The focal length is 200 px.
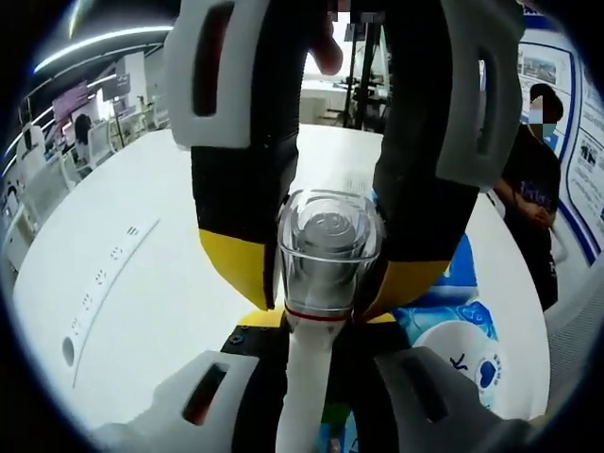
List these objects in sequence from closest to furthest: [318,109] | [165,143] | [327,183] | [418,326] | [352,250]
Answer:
[352,250], [418,326], [327,183], [165,143], [318,109]

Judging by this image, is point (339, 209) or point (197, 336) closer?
point (339, 209)

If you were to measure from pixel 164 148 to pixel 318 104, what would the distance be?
6.080 feet

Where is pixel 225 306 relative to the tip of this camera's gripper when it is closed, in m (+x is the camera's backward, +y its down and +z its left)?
(-0.022, 0.023, 0.069)

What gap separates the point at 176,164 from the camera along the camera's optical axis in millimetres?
339

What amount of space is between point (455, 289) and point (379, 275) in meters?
0.099

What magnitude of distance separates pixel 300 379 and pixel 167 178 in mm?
373

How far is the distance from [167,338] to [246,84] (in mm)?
185

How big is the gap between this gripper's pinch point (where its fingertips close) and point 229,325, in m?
0.071

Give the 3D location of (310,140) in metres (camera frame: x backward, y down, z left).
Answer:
(-0.426, -0.177, -0.001)

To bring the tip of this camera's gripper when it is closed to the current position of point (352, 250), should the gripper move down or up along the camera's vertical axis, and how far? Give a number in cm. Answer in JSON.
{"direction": "up", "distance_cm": 4.1}

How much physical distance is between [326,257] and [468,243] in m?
0.156

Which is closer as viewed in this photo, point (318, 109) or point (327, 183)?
point (327, 183)

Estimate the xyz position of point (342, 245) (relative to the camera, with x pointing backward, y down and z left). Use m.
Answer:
(-0.062, 0.008, -0.010)

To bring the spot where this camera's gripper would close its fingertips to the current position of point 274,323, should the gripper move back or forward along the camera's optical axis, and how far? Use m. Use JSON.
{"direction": "back", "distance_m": 0.039}

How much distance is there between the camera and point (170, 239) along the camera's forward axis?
0.195 metres

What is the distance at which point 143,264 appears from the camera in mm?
163

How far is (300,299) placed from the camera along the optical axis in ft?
0.241

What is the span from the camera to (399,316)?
98 millimetres

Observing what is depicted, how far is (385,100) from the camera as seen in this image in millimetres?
537

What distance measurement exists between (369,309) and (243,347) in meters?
0.050

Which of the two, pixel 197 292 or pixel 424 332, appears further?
pixel 197 292

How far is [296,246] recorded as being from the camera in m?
0.063

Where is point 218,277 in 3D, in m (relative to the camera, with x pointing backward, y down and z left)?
(-0.166, 0.054, 0.085)

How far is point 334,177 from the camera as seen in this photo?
11.96 inches

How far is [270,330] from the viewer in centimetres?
7.7

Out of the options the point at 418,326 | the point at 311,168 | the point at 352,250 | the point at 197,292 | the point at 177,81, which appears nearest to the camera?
the point at 177,81
